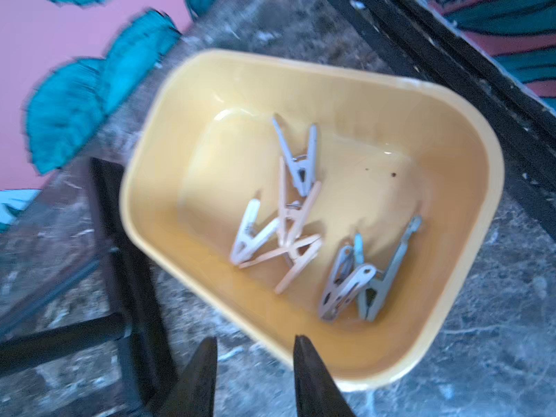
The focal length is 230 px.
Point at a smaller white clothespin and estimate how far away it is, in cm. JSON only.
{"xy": [246, 244], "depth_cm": 21.3}
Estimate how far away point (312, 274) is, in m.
0.197
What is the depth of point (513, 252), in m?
0.155
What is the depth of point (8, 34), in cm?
26.6
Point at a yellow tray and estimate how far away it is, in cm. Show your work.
Location: (409, 151)
Opposite edges: (145, 125), (467, 272)
Size in pixels = √((467 − 145)² + (272 − 125)²) = 354 px
True size ≈ 24.7 cm
Distance from the camera = focal length × true size / size in pixels = 230 × 24.7 / 354 = 16.0 cm
